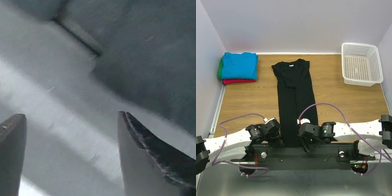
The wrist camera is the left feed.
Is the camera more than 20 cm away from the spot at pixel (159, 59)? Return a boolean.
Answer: false
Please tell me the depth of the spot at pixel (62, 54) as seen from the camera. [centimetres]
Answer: 16.8 cm
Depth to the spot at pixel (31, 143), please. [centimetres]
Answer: 21.5 cm
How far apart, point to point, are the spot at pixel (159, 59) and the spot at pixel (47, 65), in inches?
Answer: 2.5 in
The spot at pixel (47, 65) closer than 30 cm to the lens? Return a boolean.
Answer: true
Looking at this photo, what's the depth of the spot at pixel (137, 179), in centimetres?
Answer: 9.6 cm
